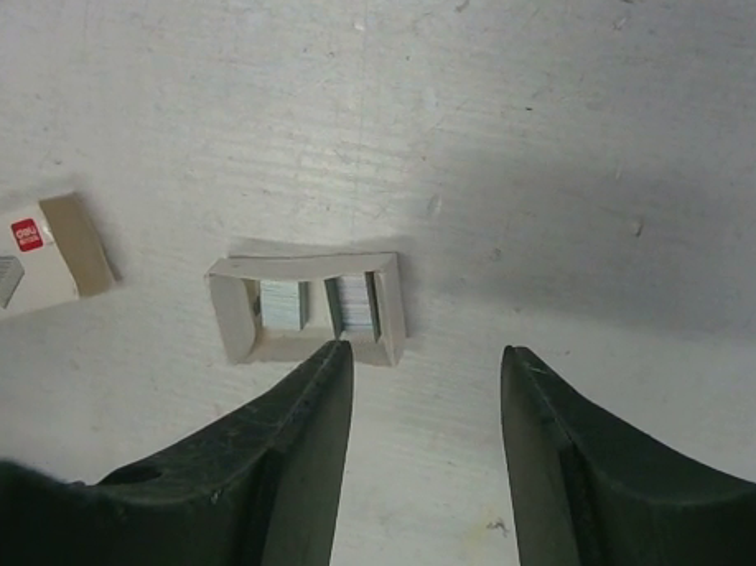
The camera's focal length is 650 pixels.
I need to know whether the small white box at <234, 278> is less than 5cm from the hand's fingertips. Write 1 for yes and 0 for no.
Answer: 0
